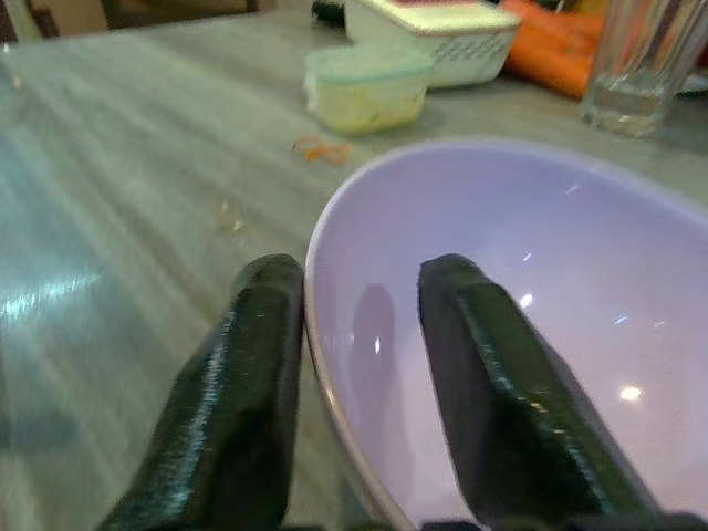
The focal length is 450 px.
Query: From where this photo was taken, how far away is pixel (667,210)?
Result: about 0.145 m
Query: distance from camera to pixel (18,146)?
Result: about 0.296 m
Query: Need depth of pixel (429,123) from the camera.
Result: about 0.323 m
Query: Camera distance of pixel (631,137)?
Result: about 0.313 m
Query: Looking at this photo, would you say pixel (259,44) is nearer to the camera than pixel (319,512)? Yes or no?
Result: no
